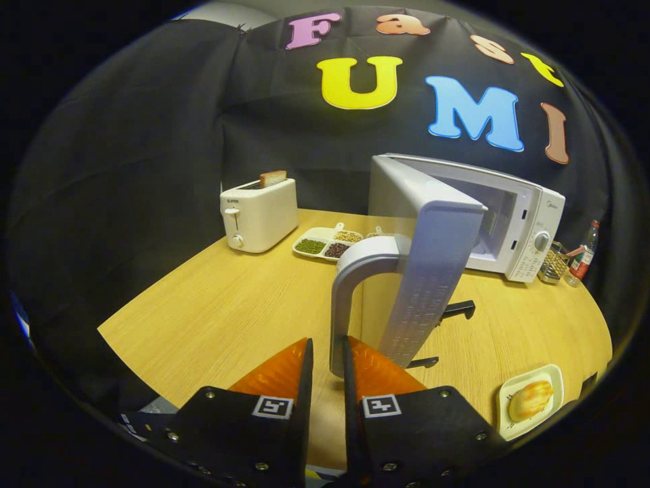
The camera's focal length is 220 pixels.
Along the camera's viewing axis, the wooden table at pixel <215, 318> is 32.4 cm out.
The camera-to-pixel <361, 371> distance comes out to 9.5 cm.
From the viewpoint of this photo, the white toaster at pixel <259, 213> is 46.8 cm away.
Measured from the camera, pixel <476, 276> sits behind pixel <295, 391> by 31.6 cm.
